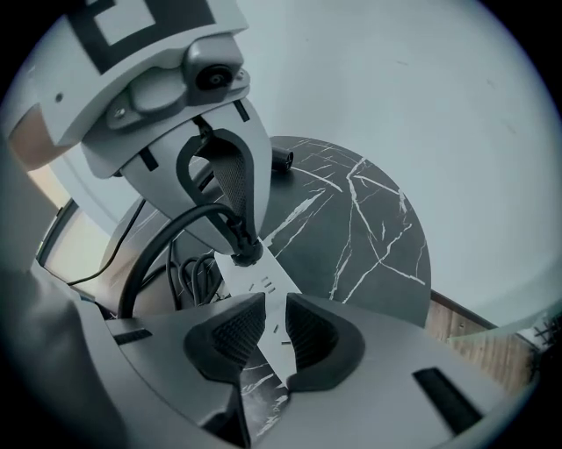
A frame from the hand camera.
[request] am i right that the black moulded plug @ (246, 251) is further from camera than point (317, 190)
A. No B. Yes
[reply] A.
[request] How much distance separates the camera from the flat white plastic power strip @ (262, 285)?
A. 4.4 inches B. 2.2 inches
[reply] A.
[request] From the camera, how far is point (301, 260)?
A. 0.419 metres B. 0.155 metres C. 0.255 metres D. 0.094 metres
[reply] B.
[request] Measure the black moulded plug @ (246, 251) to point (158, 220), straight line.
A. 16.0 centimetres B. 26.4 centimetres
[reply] B.
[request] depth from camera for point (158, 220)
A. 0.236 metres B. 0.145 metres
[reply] A.
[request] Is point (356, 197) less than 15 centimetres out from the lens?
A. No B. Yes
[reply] A.
